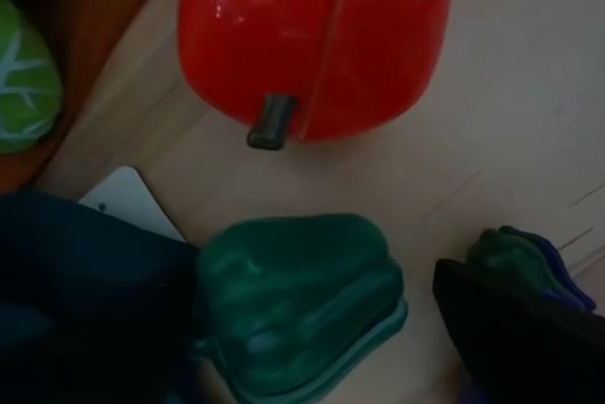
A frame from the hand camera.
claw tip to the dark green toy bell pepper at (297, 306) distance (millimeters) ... 28
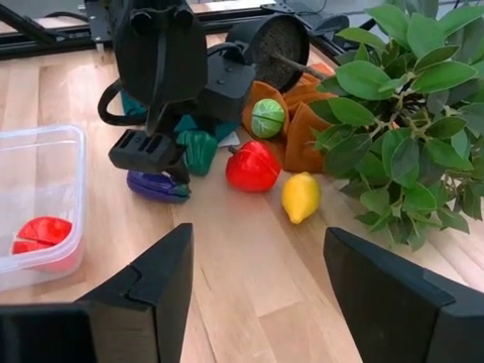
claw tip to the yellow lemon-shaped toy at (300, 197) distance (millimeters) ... 253
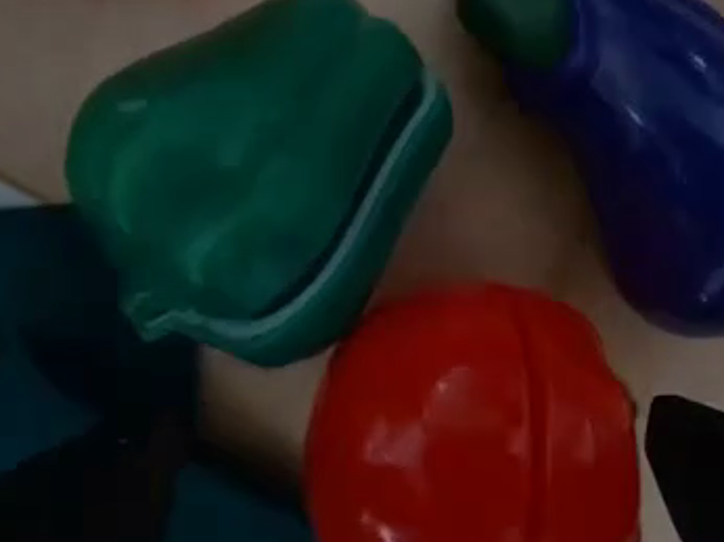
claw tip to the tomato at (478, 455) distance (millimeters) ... 24
